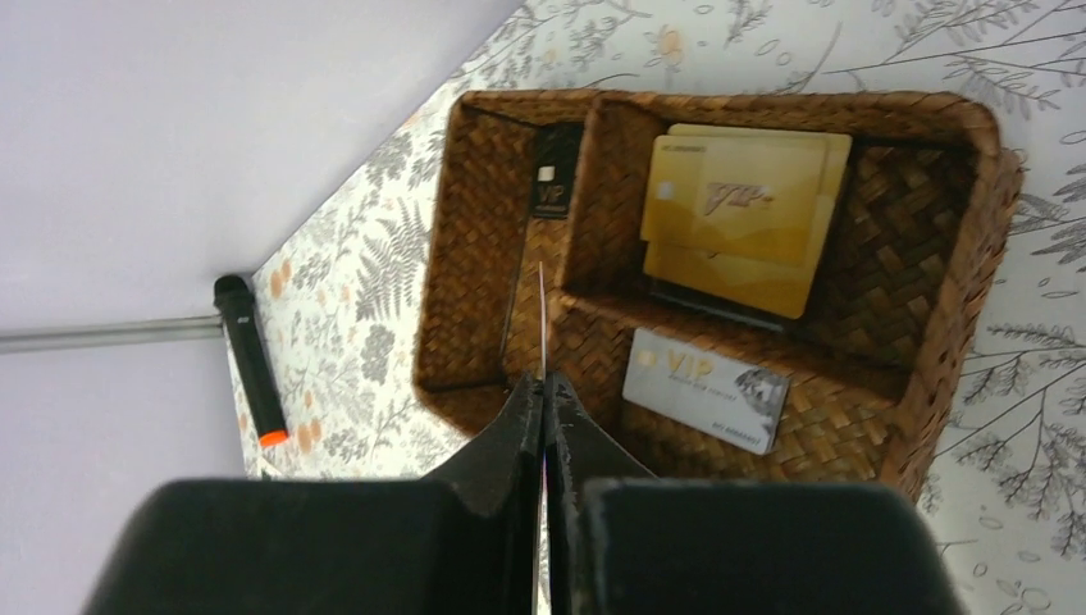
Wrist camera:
depth of the beige-yellow credit card near (733, 186) = 258 millimetres
the beige-yellow credit card near (733, 186) width = 53 millimetres
camera range to the wicker basket near (868, 352) = 244 millimetres
distance from the beige-yellow credit card near (733, 186) to the wicker basket near (868, 352) = 96 millimetres
